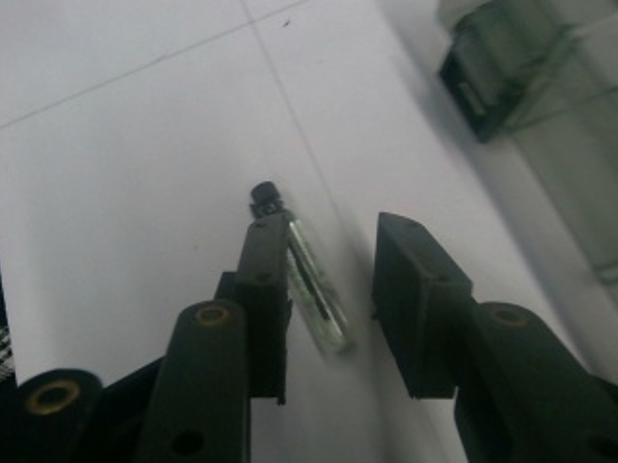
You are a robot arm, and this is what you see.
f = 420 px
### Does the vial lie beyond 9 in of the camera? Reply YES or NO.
NO

